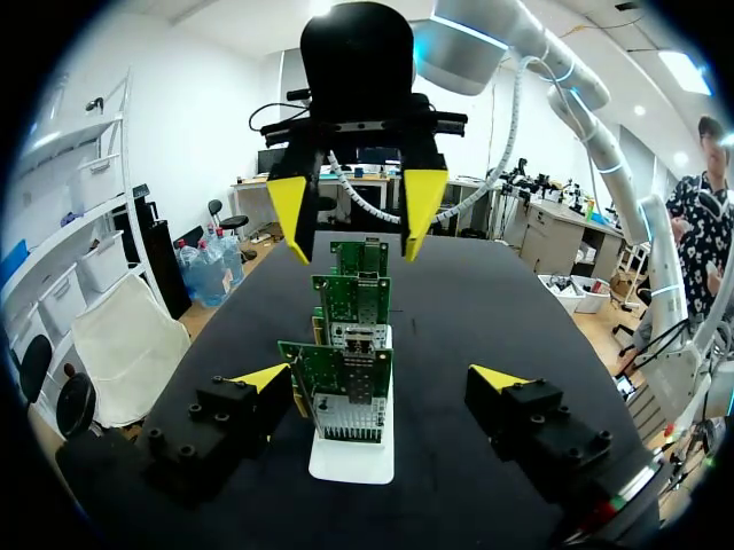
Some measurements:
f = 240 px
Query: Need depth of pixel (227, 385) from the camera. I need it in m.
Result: Around 0.069 meters
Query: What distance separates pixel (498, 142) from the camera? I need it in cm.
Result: Around 240.8 centimeters
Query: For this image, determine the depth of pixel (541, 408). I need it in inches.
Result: Around 2.4 inches
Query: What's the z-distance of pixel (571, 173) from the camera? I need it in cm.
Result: Around 227.9 centimeters
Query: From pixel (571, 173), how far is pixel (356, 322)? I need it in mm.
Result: Around 3712 millimeters
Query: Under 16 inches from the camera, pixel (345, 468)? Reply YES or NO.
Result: YES
